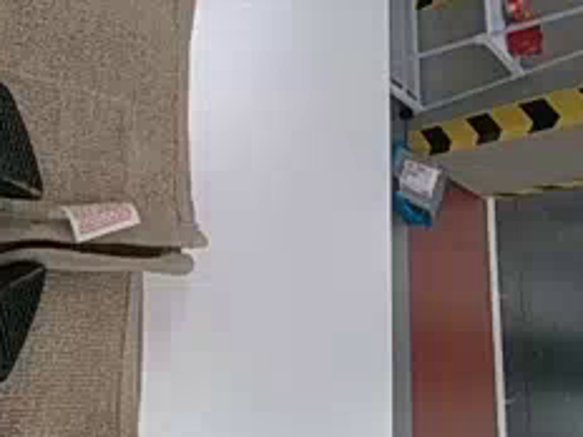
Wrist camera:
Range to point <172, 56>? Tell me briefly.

Point <172, 56> sits about 0.28 meters away.

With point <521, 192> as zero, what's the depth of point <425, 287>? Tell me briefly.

-0.44 meters, approximately.

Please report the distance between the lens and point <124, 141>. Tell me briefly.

0.25 meters.

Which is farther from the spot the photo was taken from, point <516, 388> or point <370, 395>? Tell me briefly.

Point <516, 388> is farther.

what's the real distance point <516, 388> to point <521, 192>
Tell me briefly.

They're about 1.03 meters apart.

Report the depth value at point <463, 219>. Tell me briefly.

The camera is 2.72 meters from point <463, 219>.

